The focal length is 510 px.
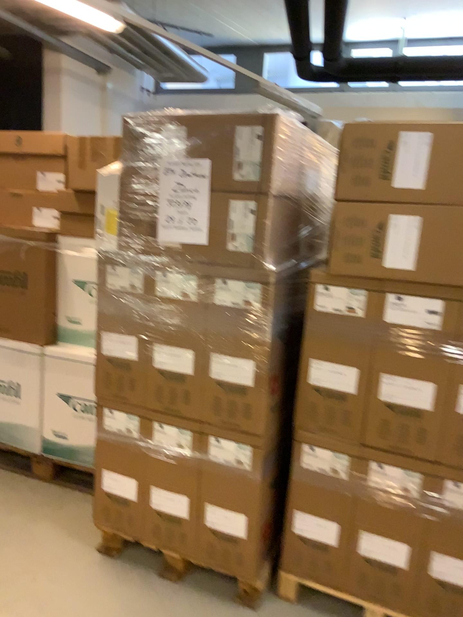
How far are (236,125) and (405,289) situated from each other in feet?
2.63

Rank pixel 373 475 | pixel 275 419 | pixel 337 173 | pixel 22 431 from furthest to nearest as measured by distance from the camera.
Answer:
pixel 22 431
pixel 275 419
pixel 373 475
pixel 337 173

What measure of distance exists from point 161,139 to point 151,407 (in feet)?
3.41

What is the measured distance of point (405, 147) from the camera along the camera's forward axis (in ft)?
5.49

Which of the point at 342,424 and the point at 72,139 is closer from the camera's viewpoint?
the point at 342,424

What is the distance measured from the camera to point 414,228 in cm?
170

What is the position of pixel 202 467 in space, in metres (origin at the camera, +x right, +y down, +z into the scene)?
(-0.11, 0.66, 2.03)

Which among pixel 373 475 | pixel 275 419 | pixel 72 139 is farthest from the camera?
pixel 72 139

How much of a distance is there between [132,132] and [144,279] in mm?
551

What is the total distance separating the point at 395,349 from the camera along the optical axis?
1.79 metres

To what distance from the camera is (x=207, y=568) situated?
221 centimetres

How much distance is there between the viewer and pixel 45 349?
2.75 metres

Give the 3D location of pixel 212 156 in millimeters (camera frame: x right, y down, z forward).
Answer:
(-64, -509, 1799)

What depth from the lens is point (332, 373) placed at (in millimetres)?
1898

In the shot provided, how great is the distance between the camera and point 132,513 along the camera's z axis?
2227 millimetres

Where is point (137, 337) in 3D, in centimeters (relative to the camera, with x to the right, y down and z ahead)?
(-37, 14, 204)

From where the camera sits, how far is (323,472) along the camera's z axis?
6.45 ft

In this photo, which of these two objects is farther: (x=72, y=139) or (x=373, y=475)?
(x=72, y=139)

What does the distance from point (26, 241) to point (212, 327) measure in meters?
1.37

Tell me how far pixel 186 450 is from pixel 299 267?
2.84 feet

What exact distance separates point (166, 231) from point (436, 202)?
3.09 feet

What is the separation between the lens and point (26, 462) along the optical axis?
292 centimetres

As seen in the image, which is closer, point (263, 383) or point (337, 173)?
point (337, 173)
